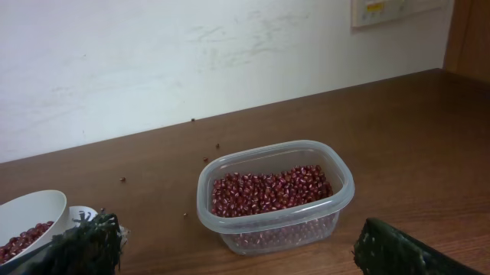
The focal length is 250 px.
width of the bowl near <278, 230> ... 15.3 cm.
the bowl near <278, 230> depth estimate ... 24.0 cm.
